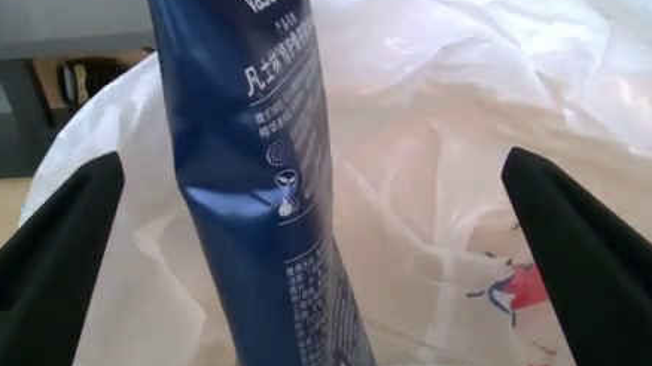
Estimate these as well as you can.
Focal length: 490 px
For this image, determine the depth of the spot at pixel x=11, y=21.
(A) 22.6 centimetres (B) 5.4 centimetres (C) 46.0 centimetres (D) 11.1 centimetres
(C) 46.0 centimetres
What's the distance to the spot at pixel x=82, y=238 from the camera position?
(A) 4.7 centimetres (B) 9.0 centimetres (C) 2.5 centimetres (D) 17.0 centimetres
(B) 9.0 centimetres
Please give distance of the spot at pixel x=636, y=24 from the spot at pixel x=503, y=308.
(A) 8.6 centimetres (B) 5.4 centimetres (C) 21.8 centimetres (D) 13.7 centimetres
(D) 13.7 centimetres
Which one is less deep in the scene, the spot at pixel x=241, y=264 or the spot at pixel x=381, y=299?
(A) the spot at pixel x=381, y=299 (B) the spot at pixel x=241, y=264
(B) the spot at pixel x=241, y=264
